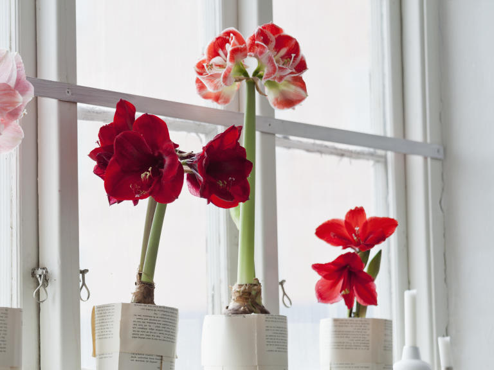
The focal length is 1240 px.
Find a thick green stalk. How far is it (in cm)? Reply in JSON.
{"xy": [250, 203], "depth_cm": 199.9}
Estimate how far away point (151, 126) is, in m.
1.83
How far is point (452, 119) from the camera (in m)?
2.46
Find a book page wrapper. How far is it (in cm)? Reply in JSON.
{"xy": [134, 343], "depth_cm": 184.9}
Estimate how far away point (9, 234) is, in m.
1.98
